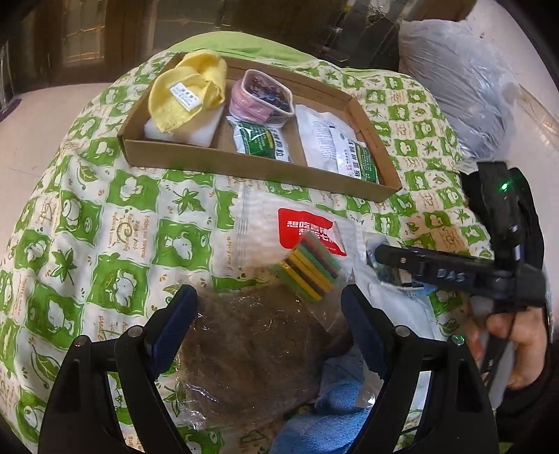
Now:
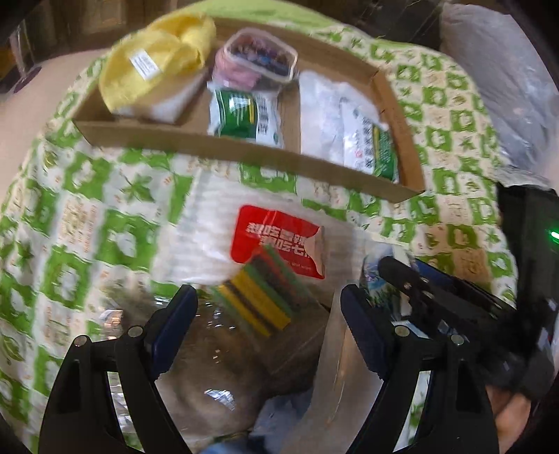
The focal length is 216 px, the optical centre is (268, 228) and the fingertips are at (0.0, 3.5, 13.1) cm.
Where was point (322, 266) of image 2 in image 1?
[343, 247]
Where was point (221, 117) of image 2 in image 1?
[245, 144]
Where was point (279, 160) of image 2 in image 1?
[294, 175]
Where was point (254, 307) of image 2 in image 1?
[309, 277]
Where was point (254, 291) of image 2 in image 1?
[307, 265]
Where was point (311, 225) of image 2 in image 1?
[328, 220]
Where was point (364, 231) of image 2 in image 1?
[361, 225]
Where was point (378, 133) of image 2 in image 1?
[360, 150]
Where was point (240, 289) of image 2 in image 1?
[297, 265]
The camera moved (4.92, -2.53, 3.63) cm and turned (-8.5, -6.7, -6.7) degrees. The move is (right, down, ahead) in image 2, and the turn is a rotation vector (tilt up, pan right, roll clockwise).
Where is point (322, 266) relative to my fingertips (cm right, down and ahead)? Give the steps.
In image 1: (343, 247)
Lens distortion: small
Corrected for the turn = (343, 247) rotated by (8.5, 6.7, 6.7) degrees = (371, 226)
Disparity in x = 371 - 322 = 49 px
Pixels from centre = 371 - 268 = 103 px
Depth = (focal length · move right - pixels from centre · move ahead) / disparity = (216 · 4.92 - 103 · 3.63) / 49 = (1062.72 - 373.89) / 49 = 688.83 / 49 = 14.1 cm
Right of the camera ≈ 3.6 cm
Down from the camera ≈ 2.6 cm
Offset = (right, down, depth) - fingertips = (3.6, 2.6, 14.1) - (0.0, 3.5, 13.1) = (3.6, -0.9, 1.0) cm
Between the fingers? maybe
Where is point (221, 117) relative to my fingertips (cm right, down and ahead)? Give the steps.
In image 1: (245, 144)
Lens distortion: too large to triangulate
Estimated depth ≈ 14.9 cm
Right of the camera ≈ -3.7 cm
Down from the camera ≈ -8.7 cm
Offset = (right, down, depth) - fingertips = (-3.7, -8.7, 14.9) - (0.0, 3.5, 13.1) = (-3.7, -12.2, 1.8) cm
Between the fingers? no
